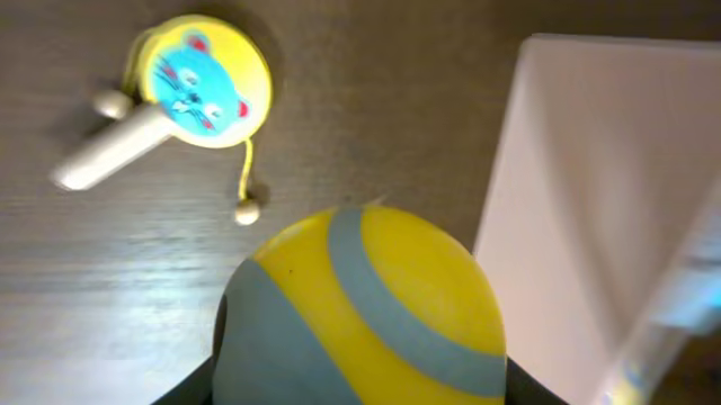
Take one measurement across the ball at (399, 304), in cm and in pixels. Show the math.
True size ≈ 4.9 cm
Edge pixels: (225, 304), (496, 304)
Size in the image = 496 - 225 = 271 px
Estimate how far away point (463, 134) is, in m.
0.163
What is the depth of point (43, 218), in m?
0.188
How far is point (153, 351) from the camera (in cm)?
22.9
